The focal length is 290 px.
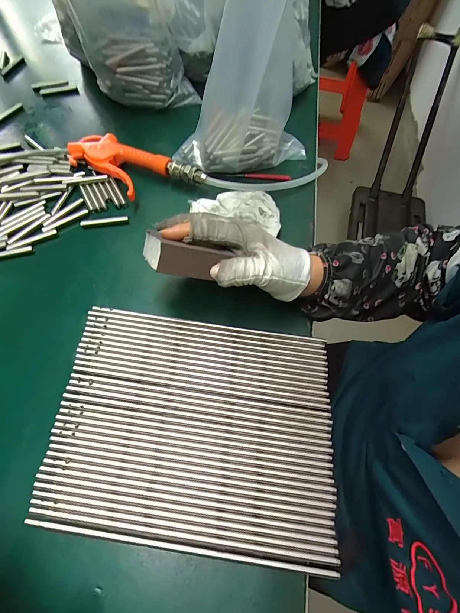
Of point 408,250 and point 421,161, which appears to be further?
point 421,161

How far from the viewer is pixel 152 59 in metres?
0.40

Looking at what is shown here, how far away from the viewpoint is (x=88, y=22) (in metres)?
0.41

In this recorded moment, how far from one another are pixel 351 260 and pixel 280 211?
11.9 centimetres

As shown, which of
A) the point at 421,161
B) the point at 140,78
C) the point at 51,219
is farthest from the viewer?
the point at 421,161

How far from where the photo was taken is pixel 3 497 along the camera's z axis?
239mm

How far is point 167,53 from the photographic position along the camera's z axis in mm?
415

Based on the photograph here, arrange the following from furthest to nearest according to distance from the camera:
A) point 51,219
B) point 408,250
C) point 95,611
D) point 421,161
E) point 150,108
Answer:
point 421,161, point 150,108, point 51,219, point 408,250, point 95,611

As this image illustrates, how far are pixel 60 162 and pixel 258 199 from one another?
0.28 meters

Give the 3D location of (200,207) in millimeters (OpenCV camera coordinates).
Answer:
(-37, -127, 375)

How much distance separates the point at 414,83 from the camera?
162.3 cm

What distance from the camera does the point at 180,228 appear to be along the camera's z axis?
247mm

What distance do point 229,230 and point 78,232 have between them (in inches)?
8.74

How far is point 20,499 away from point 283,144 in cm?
51.8

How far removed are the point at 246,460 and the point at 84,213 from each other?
0.34 metres

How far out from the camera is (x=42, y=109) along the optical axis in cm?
47.2

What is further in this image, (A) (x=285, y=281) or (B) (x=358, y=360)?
(B) (x=358, y=360)

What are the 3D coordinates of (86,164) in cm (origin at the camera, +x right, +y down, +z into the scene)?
(-20.0, -19.9, 40.9)

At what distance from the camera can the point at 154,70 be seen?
1.348 ft

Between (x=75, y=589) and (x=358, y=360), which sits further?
(x=358, y=360)

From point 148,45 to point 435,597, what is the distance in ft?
2.03

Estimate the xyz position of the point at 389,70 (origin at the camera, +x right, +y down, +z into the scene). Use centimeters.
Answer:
(104.6, -154.1, 192.0)

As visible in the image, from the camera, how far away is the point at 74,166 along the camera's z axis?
0.40 metres
